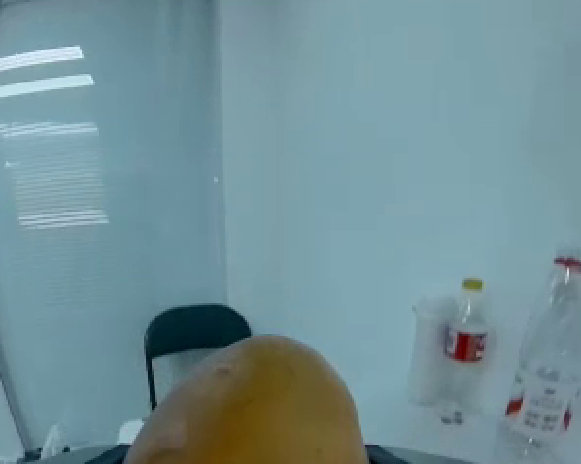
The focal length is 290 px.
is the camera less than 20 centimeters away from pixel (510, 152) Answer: No.
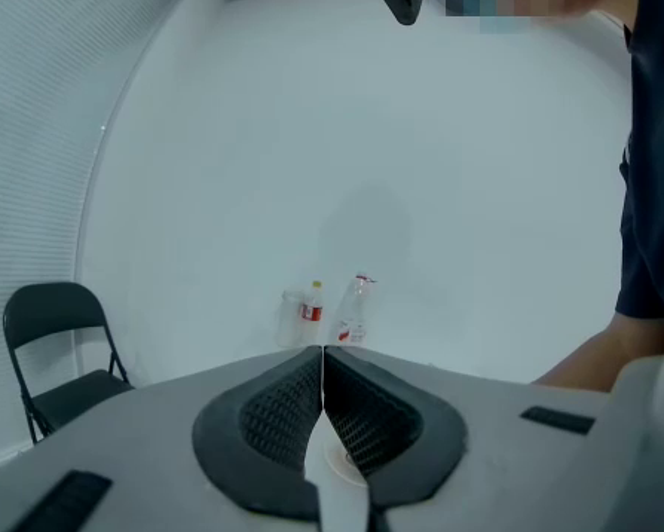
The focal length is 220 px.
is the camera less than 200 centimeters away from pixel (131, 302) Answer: Yes.
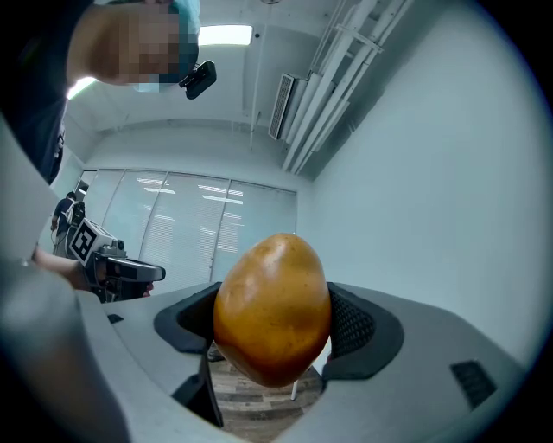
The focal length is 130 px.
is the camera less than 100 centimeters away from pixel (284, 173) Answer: No.
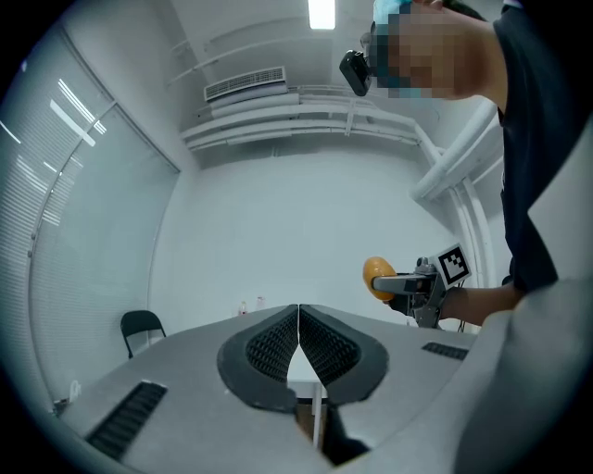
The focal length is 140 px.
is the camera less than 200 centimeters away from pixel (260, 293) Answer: Yes.
